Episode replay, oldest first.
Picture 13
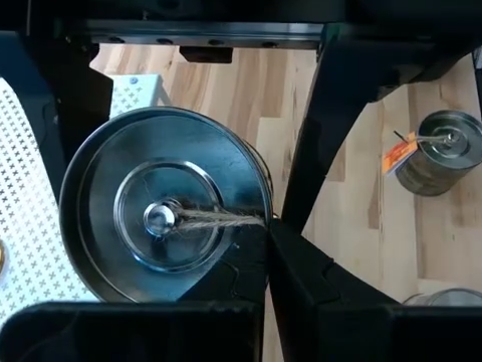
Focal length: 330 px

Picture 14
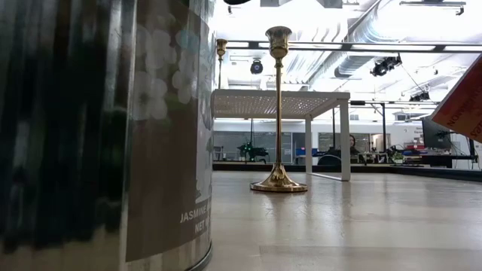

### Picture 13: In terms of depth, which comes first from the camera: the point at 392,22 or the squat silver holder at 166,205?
The point at 392,22 is nearer the lens.

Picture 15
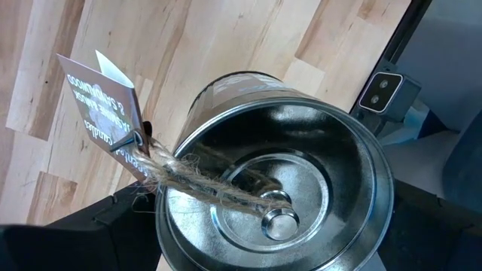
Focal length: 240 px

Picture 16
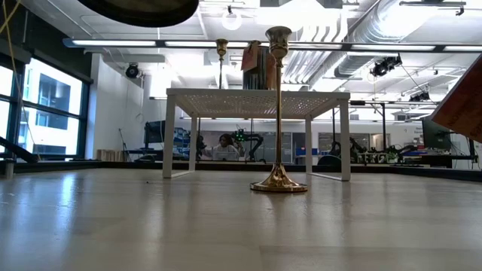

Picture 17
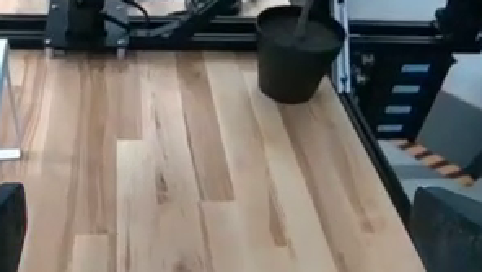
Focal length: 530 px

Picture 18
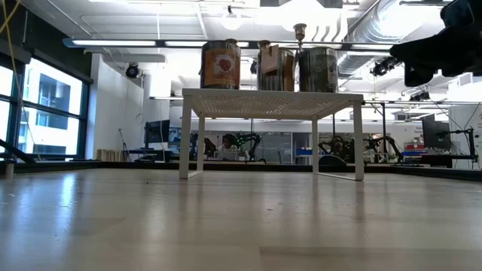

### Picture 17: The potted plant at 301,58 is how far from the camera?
I'd say 69.9 cm.

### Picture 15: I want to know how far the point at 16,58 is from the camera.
25.2 cm, roughly.

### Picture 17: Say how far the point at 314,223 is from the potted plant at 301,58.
About 22.3 cm, straight-line.

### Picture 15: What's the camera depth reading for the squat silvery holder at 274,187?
The depth is 7.8 cm.

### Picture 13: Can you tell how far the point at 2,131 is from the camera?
I'd estimate 39.0 cm.

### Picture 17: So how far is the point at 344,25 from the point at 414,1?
They're about 232.9 cm apart.

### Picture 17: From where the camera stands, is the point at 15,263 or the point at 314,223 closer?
The point at 15,263 is nearer.

